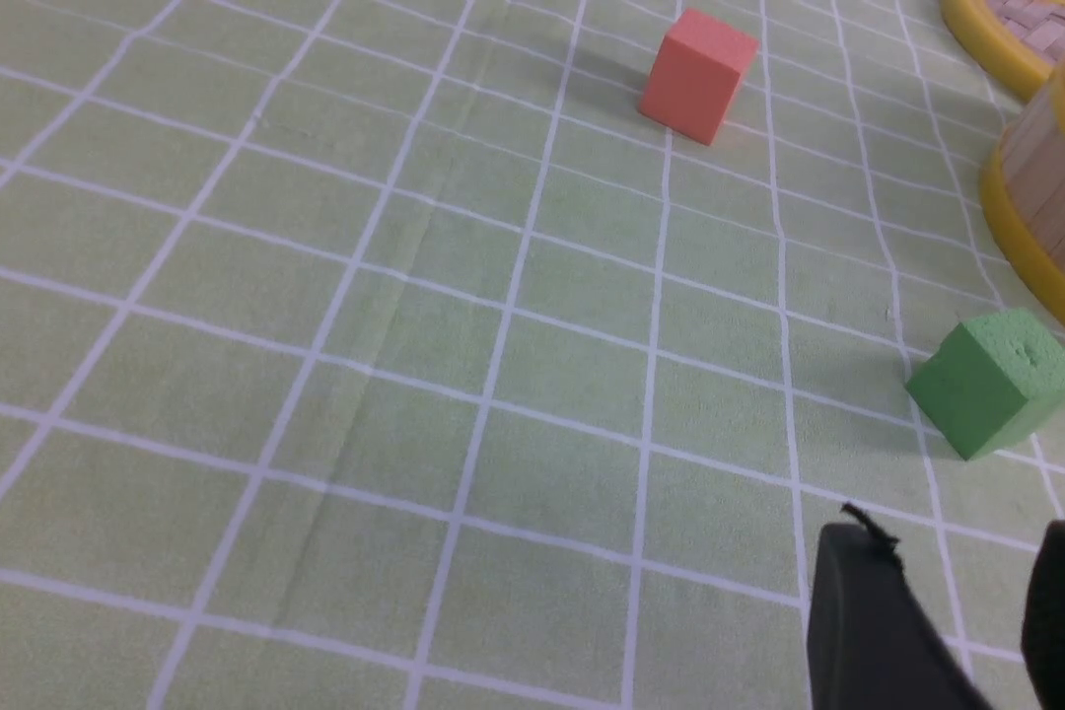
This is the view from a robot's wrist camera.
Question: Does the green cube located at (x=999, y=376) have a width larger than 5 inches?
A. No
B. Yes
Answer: A. No

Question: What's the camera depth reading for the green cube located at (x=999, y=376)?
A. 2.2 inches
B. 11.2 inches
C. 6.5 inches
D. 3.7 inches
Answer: B. 11.2 inches

